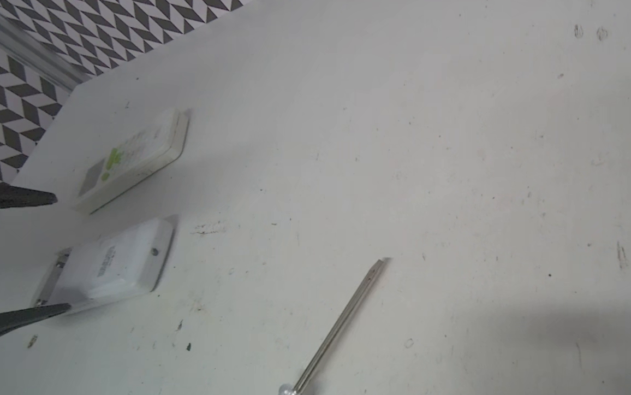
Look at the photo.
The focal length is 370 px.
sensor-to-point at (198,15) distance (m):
0.589
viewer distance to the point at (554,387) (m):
0.106
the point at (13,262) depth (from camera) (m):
0.562
